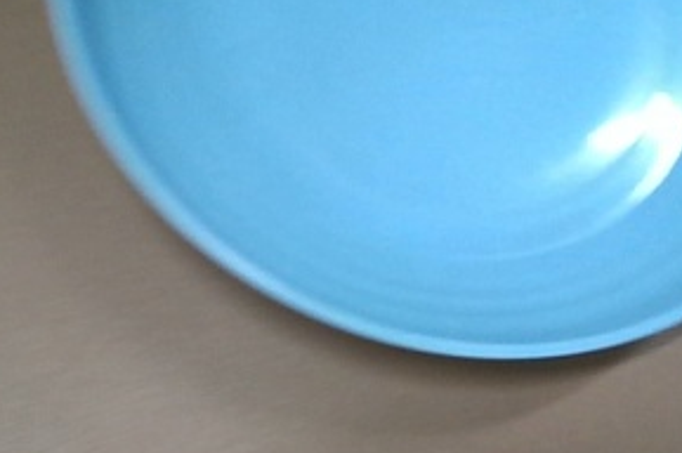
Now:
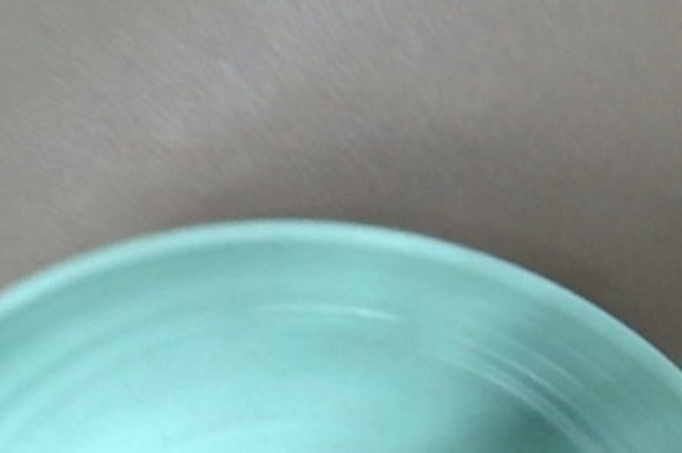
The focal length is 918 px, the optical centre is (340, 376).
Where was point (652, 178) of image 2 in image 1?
out of view
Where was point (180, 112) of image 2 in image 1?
out of view
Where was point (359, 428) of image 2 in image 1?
out of view
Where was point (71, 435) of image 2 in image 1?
out of view
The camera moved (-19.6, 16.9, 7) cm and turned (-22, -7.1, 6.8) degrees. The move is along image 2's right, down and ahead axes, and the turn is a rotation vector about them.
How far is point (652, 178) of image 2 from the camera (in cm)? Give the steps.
In image 1: out of view, so can't triangulate
Depth by eye ≈ 17.5 cm
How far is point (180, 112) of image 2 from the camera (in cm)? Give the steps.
In image 1: out of view, so can't triangulate
Depth by eye ≈ 17.3 cm
